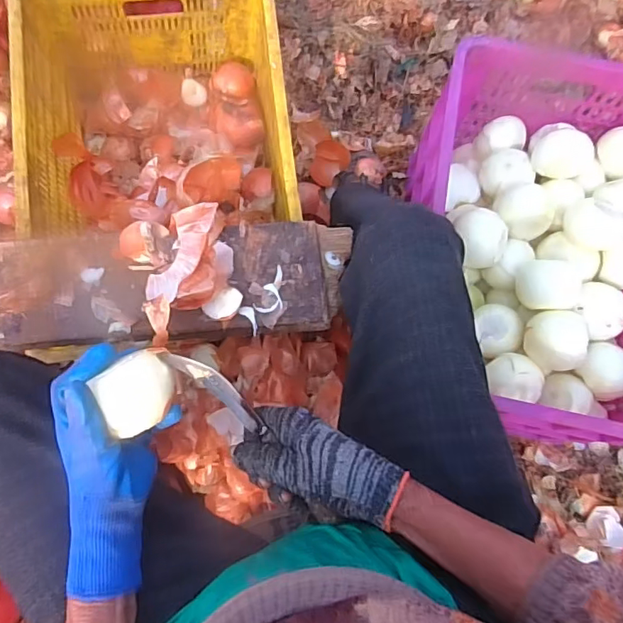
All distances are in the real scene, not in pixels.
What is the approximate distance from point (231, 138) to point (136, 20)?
230 mm

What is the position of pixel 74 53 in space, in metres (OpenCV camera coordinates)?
(-0.388, -0.422, 0.800)

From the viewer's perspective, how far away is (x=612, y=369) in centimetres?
75.9

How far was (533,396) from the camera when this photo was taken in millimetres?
749

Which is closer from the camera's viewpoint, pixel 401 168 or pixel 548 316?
pixel 548 316

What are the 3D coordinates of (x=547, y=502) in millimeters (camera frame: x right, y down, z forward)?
(381, 310, 854)

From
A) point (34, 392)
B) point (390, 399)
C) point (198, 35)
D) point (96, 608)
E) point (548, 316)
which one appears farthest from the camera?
point (198, 35)

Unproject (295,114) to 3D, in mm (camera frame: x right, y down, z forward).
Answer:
(-35, -391, 995)

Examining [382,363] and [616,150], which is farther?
[616,150]

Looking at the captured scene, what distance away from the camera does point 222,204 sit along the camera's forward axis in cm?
77.0

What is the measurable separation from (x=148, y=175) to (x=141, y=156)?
0.260 ft

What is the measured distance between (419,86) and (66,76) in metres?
0.67

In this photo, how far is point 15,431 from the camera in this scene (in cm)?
40.9

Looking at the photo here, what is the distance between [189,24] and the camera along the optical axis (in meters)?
0.80

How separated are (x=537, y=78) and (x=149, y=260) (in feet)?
2.18

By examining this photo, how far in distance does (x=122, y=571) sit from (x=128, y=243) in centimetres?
34.4

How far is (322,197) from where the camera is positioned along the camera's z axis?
0.93 metres

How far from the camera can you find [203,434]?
0.70 metres

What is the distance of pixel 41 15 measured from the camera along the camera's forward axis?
709 mm

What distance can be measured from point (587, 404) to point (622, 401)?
0.09 m

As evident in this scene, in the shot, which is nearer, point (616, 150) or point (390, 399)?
point (390, 399)

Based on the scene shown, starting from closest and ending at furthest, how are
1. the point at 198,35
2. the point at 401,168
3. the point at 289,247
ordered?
the point at 289,247 → the point at 198,35 → the point at 401,168

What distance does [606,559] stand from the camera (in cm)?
84.5
